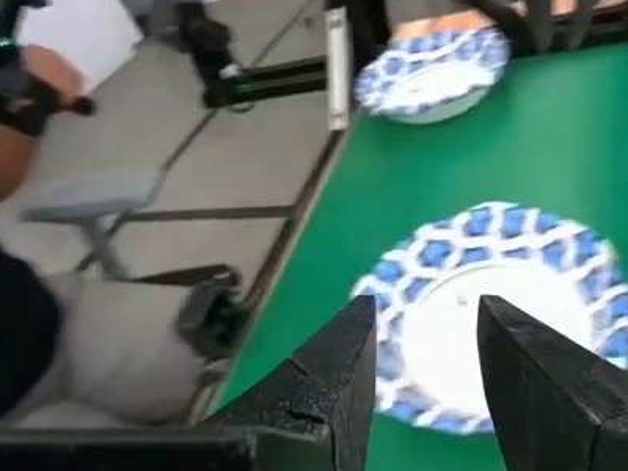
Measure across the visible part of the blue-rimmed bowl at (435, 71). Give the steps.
Physical size ~ 18.5 cm
Edge pixels: (355, 96), (507, 59)
Size in the image = sqrt((507 - 355)**2 + (96 - 59)**2) = 156 px
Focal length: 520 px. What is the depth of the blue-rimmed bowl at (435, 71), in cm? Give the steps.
Depth = focal length * physical size / size in the image = 520 * 18.5 / 156 = 61.7 cm
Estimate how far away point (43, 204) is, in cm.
71.5
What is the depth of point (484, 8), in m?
0.628
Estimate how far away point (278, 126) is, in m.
2.516
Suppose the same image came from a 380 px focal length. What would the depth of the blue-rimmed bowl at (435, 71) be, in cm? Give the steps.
Depth = focal length * physical size / size in the image = 380 * 18.5 / 156 = 45.1 cm
